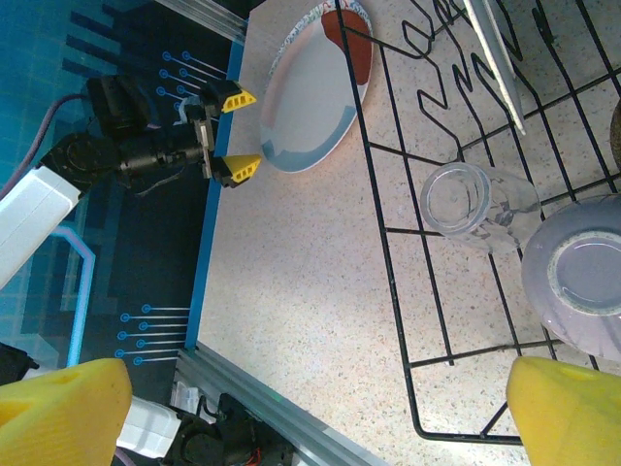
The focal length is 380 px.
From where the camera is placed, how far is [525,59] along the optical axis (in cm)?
35.8

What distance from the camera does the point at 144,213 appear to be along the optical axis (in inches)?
30.38

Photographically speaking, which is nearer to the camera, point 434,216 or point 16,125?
point 434,216

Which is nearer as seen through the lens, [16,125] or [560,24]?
[560,24]

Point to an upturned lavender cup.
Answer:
(582,282)

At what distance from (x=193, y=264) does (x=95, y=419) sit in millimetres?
800

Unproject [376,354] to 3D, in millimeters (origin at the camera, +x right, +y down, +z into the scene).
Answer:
(76, 138, 445)

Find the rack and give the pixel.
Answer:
(379, 202)

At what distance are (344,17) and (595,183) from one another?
410 millimetres

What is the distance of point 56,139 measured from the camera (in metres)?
0.664

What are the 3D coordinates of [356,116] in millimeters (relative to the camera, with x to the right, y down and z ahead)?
(59, -160, 503)

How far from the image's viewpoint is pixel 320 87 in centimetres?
57.9

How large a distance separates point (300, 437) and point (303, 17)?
641mm

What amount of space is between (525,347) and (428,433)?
118mm

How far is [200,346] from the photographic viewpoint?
0.776m

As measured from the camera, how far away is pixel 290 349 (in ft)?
1.838

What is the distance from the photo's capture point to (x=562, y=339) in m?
0.261

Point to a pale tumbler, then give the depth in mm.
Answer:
(475, 204), 276 mm

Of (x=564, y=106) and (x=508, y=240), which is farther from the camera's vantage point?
(x=564, y=106)

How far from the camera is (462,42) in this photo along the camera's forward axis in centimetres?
41.3
